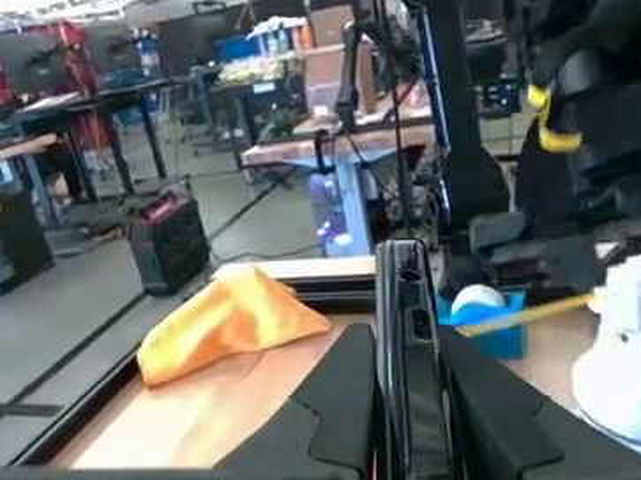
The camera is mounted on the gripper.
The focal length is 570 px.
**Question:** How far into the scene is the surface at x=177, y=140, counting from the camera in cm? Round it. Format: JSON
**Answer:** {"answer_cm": 506}

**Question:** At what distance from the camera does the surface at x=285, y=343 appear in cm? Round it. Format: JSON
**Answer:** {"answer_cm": 67}

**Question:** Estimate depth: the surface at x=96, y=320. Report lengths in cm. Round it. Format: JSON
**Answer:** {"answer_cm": 299}

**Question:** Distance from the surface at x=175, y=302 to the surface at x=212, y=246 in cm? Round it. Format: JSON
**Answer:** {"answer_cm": 62}

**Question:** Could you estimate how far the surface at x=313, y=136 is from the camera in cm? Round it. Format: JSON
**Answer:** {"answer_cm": 236}

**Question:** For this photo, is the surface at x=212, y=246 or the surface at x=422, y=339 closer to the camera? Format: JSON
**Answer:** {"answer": "surface at x=422, y=339"}

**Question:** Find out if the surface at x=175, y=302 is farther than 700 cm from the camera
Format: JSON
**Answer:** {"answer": false}

